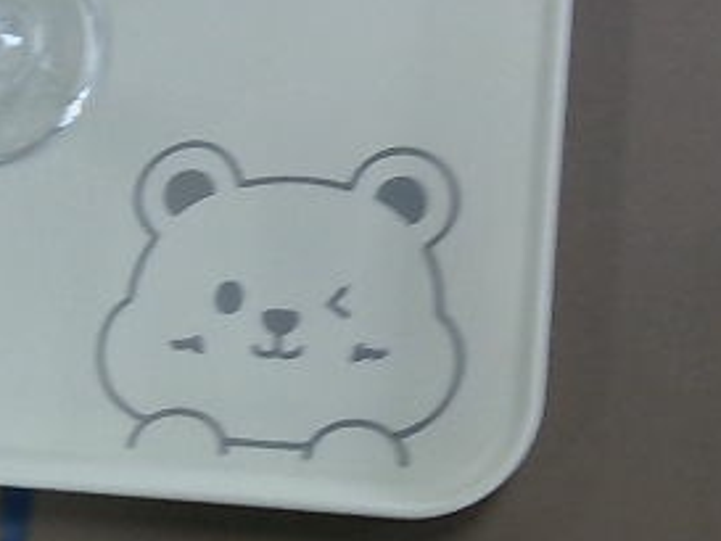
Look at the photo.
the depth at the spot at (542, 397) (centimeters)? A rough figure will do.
Estimated at 33 centimeters.
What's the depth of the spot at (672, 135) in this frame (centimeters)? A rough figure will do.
That's 35 centimeters.
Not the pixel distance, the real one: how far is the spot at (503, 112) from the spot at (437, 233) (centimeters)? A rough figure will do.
4 centimeters
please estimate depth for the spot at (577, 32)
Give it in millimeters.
366 millimeters, roughly.
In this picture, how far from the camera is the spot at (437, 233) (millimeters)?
Looks like 348 millimeters.
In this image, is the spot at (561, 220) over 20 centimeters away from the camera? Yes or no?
yes
